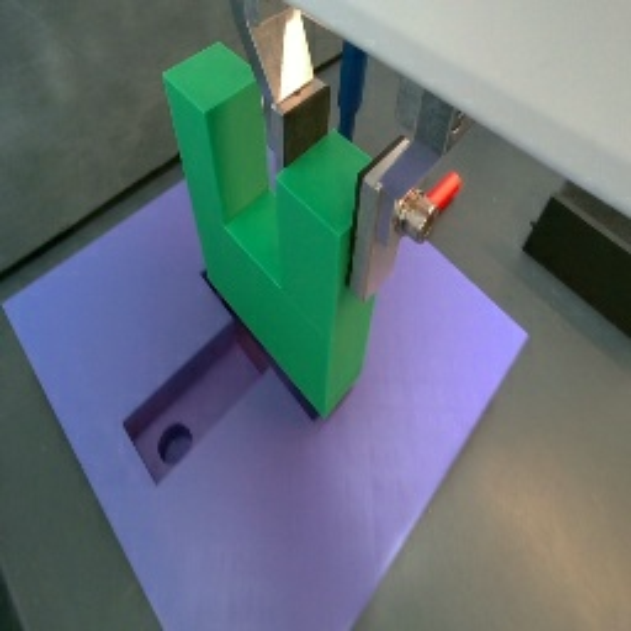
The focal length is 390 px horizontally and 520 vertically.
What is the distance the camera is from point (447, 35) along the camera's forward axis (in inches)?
2.62

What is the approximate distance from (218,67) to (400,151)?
0.094m

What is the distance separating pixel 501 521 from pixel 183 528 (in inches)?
7.63

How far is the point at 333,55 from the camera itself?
0.461 meters

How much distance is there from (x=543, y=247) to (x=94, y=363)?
1.157ft

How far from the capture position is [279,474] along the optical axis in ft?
0.637

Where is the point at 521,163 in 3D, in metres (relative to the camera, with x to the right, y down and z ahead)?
(0.226, -0.123, 0.405)

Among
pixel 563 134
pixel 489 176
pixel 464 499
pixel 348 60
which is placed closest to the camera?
pixel 563 134

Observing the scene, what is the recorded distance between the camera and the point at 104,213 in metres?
0.336

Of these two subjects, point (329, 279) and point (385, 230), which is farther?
point (329, 279)

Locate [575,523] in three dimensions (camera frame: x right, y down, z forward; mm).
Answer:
(172, 99, 246)

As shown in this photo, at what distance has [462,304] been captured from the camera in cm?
24.9

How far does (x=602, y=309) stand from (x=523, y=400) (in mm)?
109

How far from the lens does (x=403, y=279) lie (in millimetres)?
255

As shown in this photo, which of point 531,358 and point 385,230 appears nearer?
point 385,230

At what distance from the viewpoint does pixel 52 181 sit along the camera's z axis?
1.015 ft

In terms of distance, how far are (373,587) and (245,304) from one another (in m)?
0.120

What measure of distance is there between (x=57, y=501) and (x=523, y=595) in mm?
282

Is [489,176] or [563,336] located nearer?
[563,336]

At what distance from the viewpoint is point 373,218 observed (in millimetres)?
114

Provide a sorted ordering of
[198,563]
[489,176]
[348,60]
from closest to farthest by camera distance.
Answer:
1. [198,563]
2. [348,60]
3. [489,176]

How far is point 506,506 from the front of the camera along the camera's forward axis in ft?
0.814

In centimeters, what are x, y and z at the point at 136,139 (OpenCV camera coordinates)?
(-15.4, -12.1, 34.5)
